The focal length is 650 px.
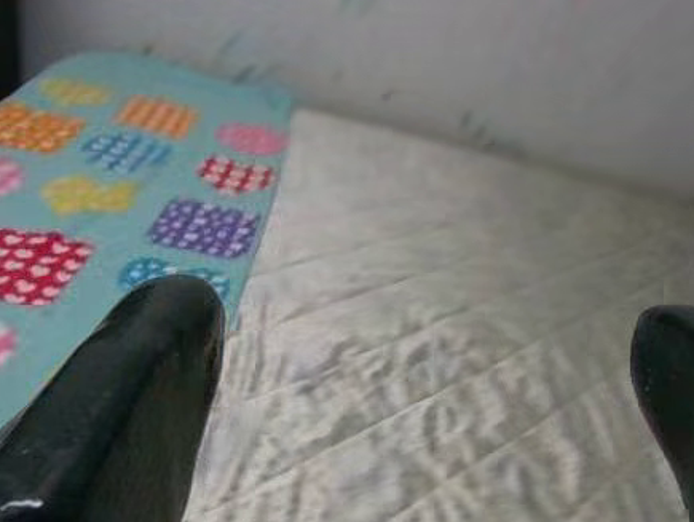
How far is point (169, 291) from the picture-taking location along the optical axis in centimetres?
9.2

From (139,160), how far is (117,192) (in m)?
0.108

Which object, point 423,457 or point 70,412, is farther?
point 423,457

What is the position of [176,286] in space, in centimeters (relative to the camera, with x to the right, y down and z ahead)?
(-2.4, 0.4, 9.4)

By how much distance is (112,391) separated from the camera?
0.068 metres

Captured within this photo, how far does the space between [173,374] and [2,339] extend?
0.654 m

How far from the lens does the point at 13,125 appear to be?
1014 mm

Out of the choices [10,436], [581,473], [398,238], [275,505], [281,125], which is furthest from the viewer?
[281,125]

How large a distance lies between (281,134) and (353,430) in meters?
0.732

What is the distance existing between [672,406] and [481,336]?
758 millimetres

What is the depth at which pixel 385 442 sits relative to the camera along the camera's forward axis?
25.16 inches

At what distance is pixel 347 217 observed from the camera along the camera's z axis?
1032mm

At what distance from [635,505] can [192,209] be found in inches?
26.51

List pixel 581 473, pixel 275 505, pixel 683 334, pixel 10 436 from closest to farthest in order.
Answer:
pixel 10 436, pixel 683 334, pixel 275 505, pixel 581 473

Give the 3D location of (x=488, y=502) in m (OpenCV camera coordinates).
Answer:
(0.134, 0.228, 0.601)

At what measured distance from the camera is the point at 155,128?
112.2 centimetres

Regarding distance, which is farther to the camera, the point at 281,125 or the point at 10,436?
the point at 281,125

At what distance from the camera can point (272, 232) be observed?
0.940 m

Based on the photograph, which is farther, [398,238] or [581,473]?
[398,238]

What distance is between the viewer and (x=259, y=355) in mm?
713

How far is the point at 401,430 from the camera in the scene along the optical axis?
658mm

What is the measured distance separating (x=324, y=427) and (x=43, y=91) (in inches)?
32.46

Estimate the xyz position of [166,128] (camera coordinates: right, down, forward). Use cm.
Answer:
(-30.6, -22.4, 113.3)
